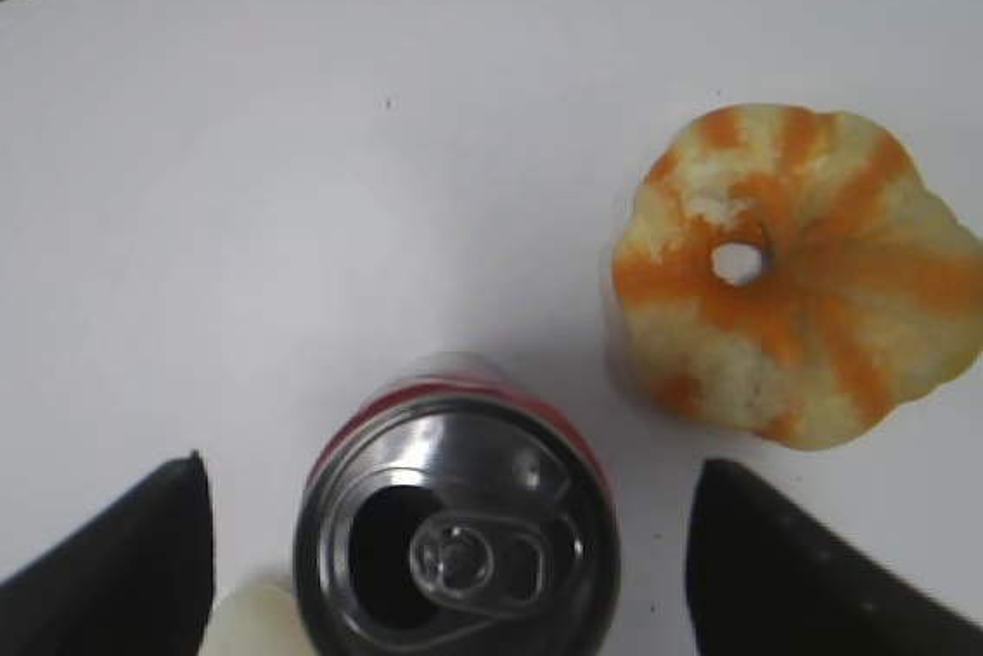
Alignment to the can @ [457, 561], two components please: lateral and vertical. 0.2 centimetres right, 1.7 centimetres down
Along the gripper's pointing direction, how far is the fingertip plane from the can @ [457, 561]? roughly 1.3 centimetres
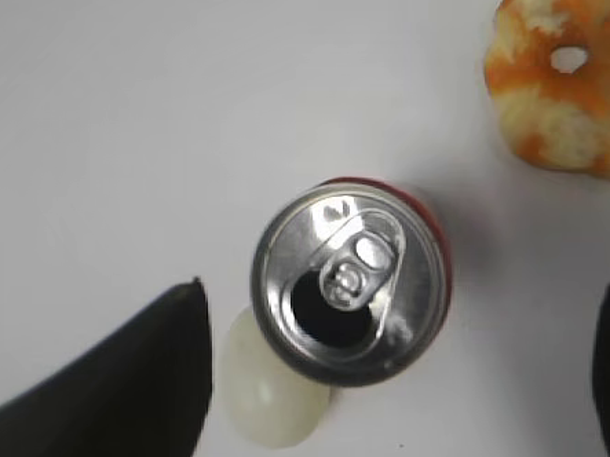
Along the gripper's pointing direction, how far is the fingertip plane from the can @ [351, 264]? roughly 6.1 centimetres
